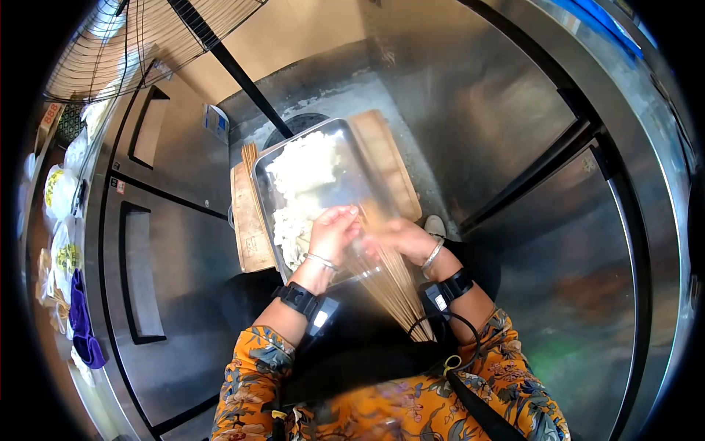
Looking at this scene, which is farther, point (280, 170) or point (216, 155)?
point (216, 155)

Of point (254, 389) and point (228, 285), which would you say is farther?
point (228, 285)

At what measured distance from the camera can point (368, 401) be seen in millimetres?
194

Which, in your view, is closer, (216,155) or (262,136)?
(216,155)

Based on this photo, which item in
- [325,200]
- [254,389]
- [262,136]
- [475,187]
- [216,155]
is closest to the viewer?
[254,389]

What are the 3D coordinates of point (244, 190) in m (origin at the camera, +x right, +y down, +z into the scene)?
(-0.339, -0.103, 0.588)

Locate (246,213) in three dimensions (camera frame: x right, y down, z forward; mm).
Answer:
(-322, -34, 571)

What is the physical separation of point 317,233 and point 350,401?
0.258 meters

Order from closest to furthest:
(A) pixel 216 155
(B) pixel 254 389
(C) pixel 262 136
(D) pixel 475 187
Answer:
(B) pixel 254 389
(D) pixel 475 187
(A) pixel 216 155
(C) pixel 262 136

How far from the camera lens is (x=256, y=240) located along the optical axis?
54.9cm

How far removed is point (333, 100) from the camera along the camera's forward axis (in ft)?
3.506

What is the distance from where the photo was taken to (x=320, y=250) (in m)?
0.345

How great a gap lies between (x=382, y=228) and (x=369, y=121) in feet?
1.112

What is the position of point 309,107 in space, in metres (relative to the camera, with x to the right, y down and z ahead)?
(-0.276, -0.627, 1.059)

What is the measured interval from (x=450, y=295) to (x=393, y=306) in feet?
0.334

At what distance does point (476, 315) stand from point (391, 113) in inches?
40.52

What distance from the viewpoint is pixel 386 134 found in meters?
0.546

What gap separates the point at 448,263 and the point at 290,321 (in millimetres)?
258

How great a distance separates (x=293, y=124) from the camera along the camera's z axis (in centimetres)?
99.1

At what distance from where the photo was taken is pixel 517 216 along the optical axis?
0.433m

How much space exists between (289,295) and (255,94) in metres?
0.638

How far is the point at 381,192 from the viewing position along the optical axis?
0.518 m

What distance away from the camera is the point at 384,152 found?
0.535m
